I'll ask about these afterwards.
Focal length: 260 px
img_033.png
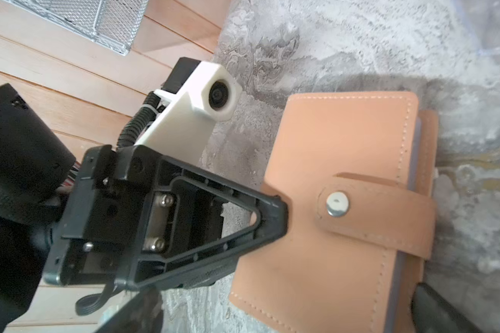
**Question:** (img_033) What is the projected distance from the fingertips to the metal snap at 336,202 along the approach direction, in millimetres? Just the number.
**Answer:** 24

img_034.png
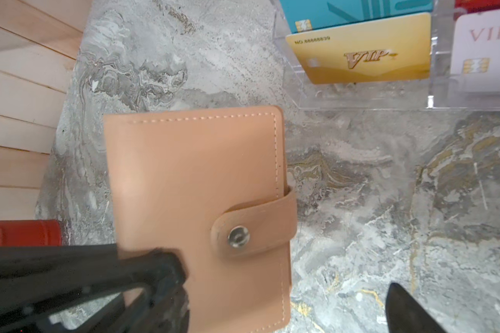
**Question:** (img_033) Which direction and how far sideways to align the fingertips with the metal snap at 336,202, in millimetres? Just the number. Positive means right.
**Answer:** +22

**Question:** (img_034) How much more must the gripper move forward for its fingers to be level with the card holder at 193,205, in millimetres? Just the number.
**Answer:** 27

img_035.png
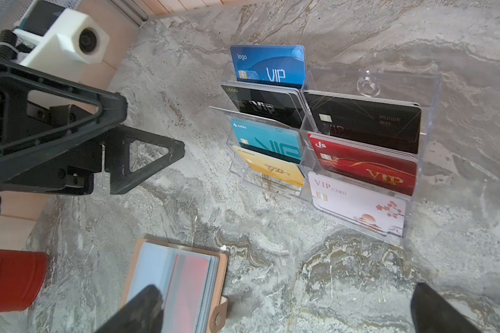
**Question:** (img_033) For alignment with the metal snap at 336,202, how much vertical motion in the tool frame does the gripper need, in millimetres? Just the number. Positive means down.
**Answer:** -22

